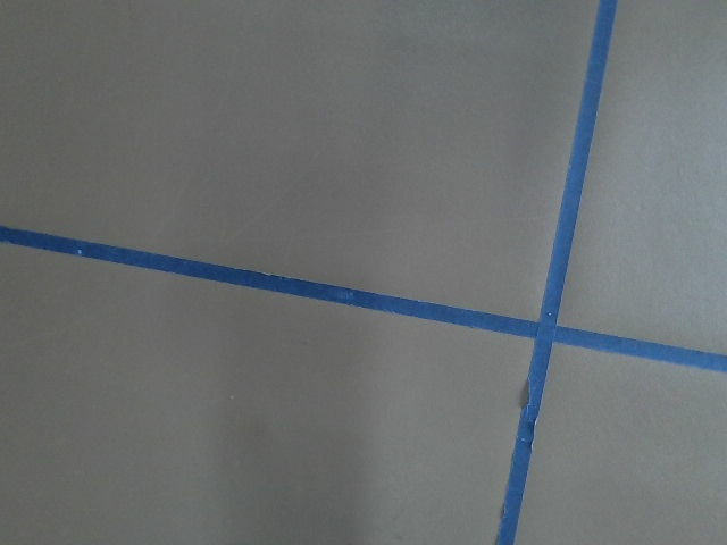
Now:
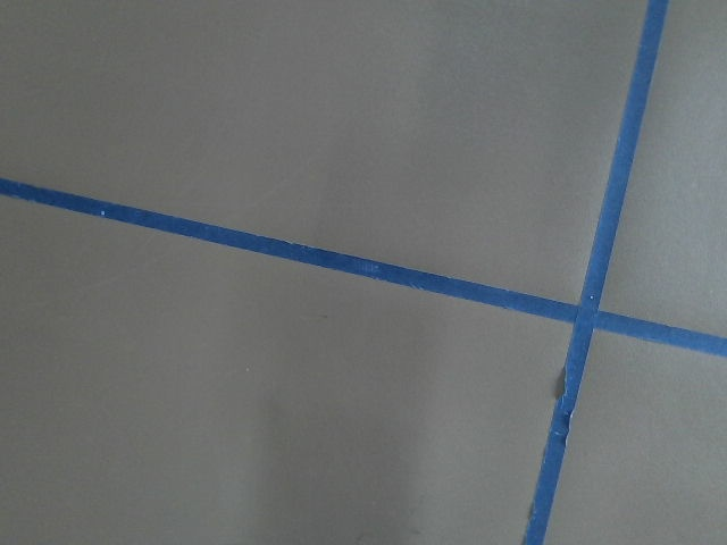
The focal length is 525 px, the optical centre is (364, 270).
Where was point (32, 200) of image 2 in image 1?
[6, 241]
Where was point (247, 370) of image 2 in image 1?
[231, 397]
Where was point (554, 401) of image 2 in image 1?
[520, 410]
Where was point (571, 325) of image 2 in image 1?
[533, 340]
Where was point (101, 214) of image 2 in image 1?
[78, 252]
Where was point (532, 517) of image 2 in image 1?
[504, 516]
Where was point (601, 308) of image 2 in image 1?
[559, 323]
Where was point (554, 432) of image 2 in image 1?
[521, 438]
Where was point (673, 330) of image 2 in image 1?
[623, 341]
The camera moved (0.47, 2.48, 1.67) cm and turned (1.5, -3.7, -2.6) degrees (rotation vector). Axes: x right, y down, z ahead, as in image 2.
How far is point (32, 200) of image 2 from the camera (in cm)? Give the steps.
In image 1: (6, 241)
Lens distortion: small
Corrected for the turn = (6, 241) rotated by (-1.5, 3.7, 2.6) degrees = (55, 241)
Parallax in y = 241 - 200 = 41 px
Pixels from centre = 241 - 270 = -29 px
Depth = (focal length · move down - pixels from centre · move ahead) / parallax = (525 · 2.48 - (-29) · 1.67) / 41 = (1302 - (-48.43)) / 41 = 1350.43 / 41 = 32.9 cm
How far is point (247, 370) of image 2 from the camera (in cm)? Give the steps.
In image 1: (231, 397)
Lens distortion: small
Corrected for the turn = (231, 397) rotated by (-1.5, 3.7, 2.6) degrees = (260, 404)
Parallax in y = 404 - 370 = 34 px
Pixels from centre = 404 - 270 = 134 px
Depth = (focal length · move down - pixels from centre · move ahead) / parallax = (525 · 2.48 - 134 · 1.67) / 34 = (1302 - 223.78) / 34 = 1078.22 / 34 = 31.7 cm
